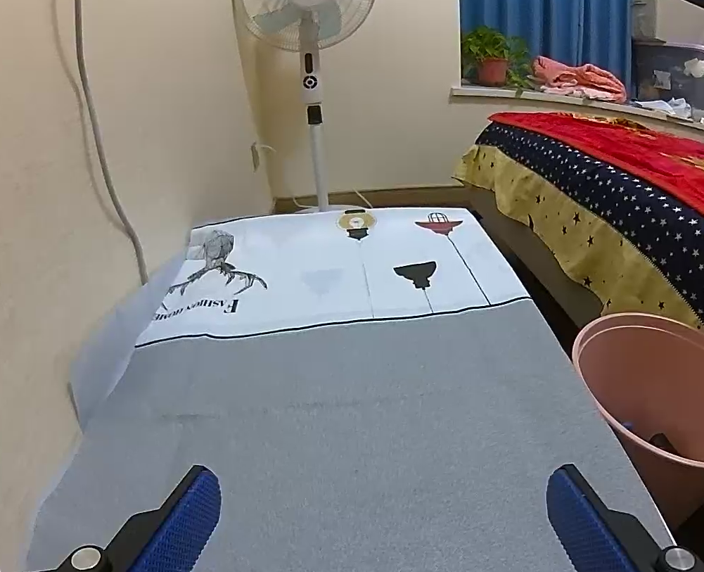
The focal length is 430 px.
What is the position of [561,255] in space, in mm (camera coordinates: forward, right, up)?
(803, 419, 71)

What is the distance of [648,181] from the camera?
1.832 feet

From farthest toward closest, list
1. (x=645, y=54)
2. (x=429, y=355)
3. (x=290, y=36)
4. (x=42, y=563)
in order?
(x=645, y=54)
(x=290, y=36)
(x=429, y=355)
(x=42, y=563)

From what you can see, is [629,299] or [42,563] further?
[629,299]

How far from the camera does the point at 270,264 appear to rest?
62.7 centimetres

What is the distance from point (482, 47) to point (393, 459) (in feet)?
6.239

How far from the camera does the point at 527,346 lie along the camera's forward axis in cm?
40.6

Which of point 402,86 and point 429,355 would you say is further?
point 402,86

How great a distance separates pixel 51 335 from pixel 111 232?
0.170m

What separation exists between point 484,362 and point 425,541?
0.645ft

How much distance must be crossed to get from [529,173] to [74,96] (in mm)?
896

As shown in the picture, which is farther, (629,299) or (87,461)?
(629,299)

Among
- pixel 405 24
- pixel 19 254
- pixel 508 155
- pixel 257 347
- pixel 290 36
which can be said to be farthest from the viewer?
pixel 405 24

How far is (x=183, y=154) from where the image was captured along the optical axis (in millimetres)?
727

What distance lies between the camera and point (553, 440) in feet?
0.982

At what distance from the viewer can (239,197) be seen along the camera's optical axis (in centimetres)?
116.2

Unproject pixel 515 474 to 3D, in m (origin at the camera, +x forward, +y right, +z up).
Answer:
(0.277, 0.118, -0.135)

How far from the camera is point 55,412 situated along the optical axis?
0.305m

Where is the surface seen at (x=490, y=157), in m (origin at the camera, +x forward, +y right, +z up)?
(1.161, 0.386, 0.376)

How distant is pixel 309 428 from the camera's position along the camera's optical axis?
1.127 ft

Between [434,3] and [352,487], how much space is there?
172.1 cm

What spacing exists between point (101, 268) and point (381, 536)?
0.394m

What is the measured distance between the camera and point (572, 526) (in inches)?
3.16
